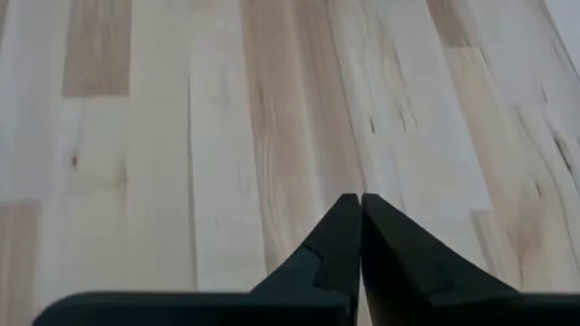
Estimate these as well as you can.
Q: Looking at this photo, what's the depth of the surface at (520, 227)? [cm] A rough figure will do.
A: around 29 centimetres
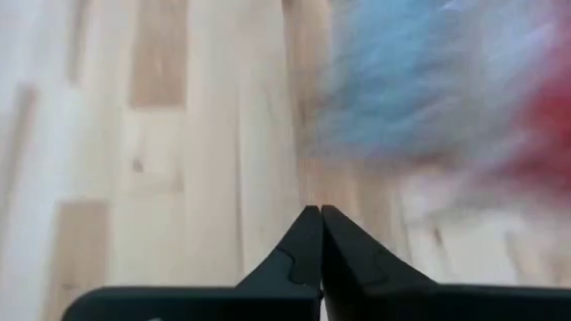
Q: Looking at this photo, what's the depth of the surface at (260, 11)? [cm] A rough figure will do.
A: around 29 centimetres
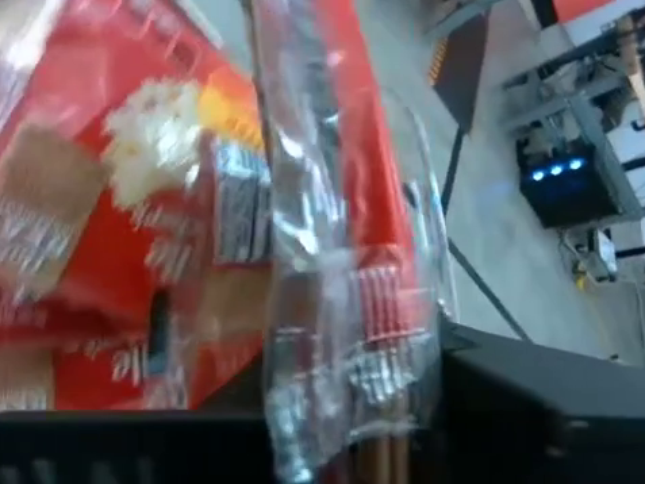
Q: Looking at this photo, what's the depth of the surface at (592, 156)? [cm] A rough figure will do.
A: around 253 centimetres
